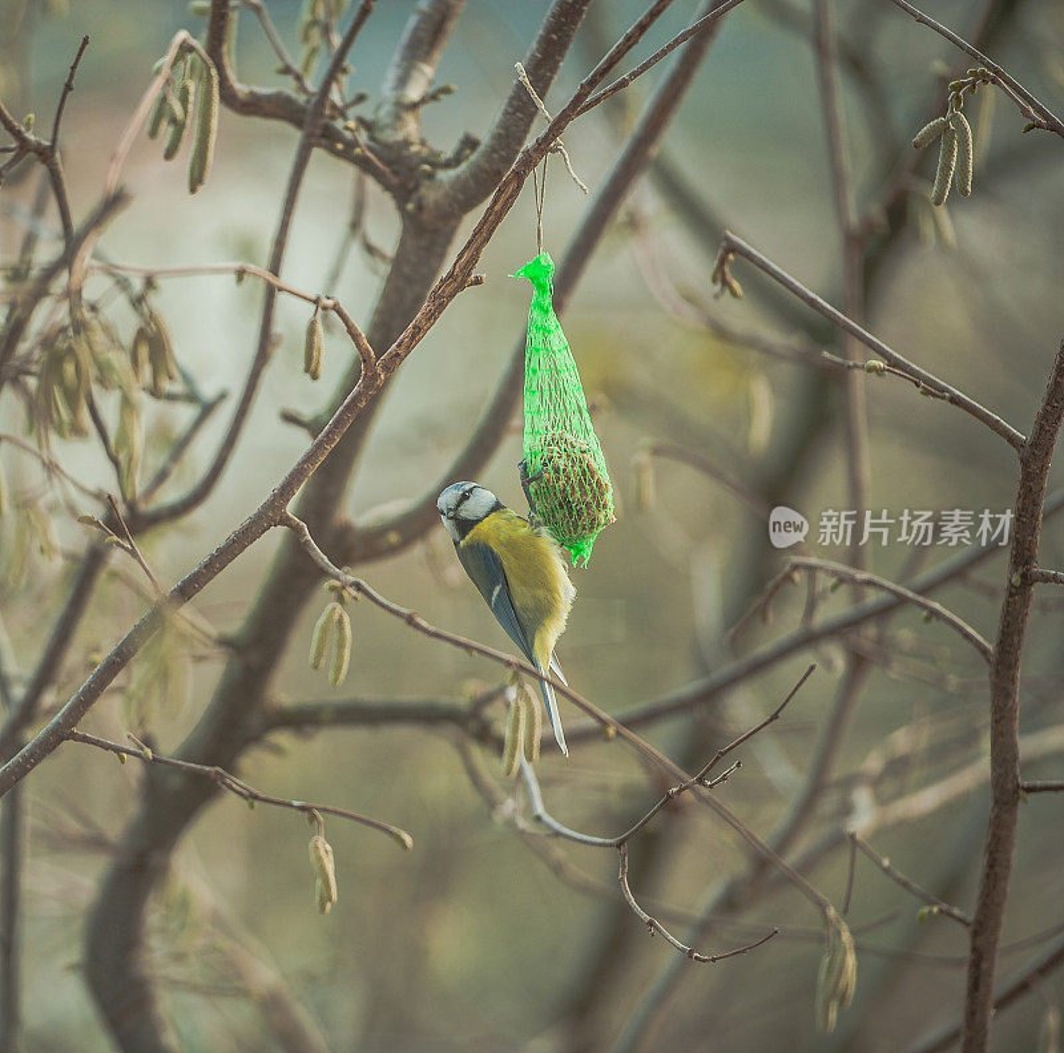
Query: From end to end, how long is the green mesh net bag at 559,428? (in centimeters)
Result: 14
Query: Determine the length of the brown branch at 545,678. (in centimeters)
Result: 29
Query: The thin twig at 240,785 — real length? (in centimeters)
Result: 16
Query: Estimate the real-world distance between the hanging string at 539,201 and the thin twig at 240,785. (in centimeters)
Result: 29
